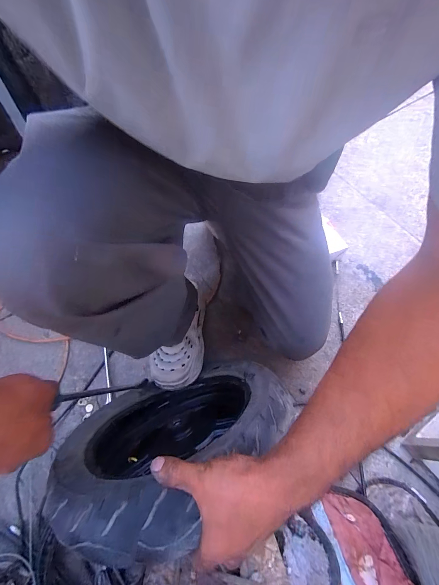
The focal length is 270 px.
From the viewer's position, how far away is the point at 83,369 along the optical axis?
2.150 feet

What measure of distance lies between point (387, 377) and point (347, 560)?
42.4 centimetres

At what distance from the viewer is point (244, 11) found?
6.93 inches

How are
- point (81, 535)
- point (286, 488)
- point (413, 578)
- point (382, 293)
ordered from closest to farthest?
point (286, 488) < point (382, 293) < point (81, 535) < point (413, 578)

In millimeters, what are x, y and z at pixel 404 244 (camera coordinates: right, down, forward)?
(530, -138, 784)

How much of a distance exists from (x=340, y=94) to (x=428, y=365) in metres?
0.20

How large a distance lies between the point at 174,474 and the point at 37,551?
43.8 cm

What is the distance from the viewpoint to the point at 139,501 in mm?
271

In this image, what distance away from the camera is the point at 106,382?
63.3 centimetres

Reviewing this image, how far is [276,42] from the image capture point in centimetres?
18.5

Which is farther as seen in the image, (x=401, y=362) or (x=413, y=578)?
(x=413, y=578)

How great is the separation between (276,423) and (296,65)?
1.174 ft

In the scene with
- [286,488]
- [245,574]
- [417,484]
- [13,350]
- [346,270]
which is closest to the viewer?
[286,488]

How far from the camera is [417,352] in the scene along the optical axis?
0.20 m

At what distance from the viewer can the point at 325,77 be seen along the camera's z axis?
0.622 ft

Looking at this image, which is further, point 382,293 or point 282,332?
point 282,332

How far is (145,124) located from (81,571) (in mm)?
707

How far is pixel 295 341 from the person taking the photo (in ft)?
1.86

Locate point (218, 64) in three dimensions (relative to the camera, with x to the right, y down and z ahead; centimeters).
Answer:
(-0.1, -17.0, 20.4)

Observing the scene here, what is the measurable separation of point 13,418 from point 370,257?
0.89m

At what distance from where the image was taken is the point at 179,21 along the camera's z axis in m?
0.18

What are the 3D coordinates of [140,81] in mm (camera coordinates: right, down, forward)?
(-60, -161, 210)

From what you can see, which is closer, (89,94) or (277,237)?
(89,94)
